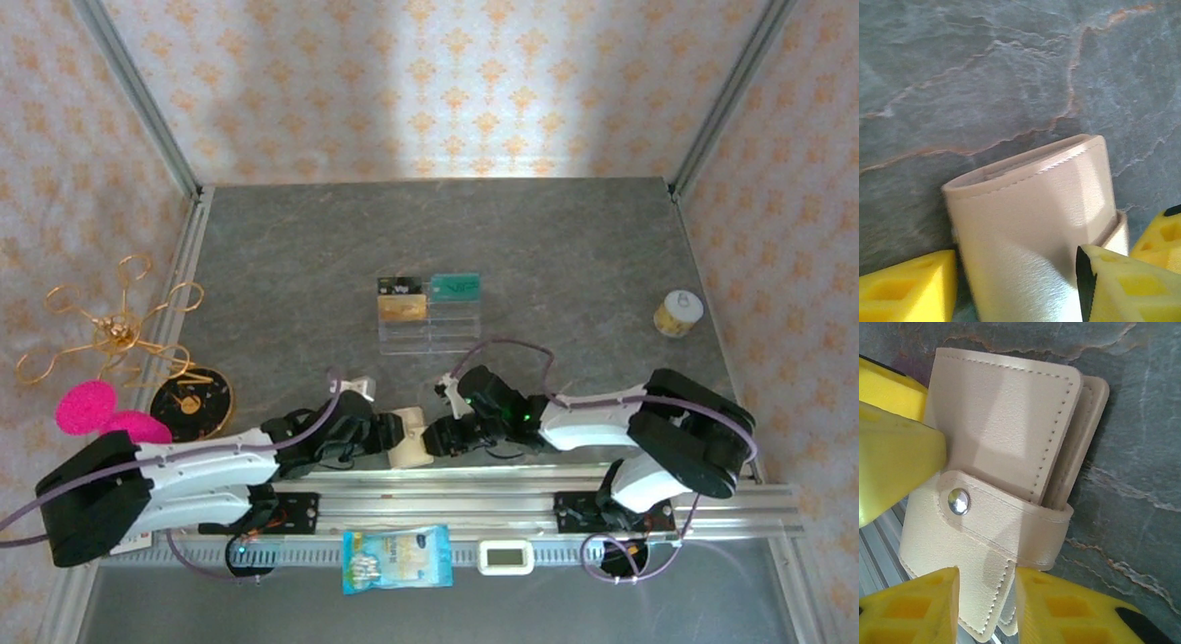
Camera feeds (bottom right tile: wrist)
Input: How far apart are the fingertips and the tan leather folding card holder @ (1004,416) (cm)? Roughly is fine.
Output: 6
